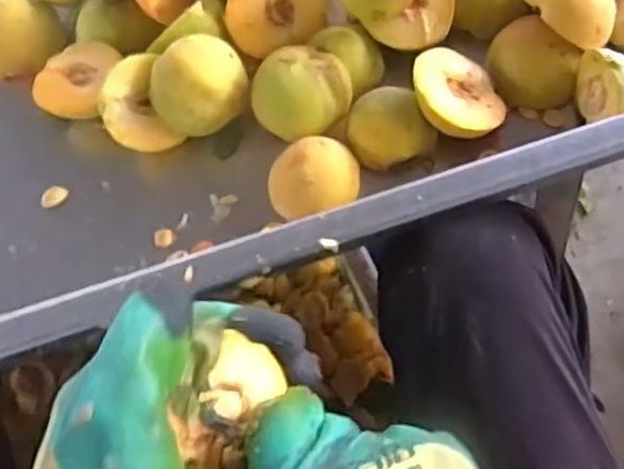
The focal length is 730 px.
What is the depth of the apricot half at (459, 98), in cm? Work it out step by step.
Opposite edges: (416, 100), (503, 100)
Physical span ~ 5.6 cm
Span in the image = 503 - 416 = 87 px
Depth = focal length * physical span / span in the image = 730 * 5.6 / 87 = 47.0 cm
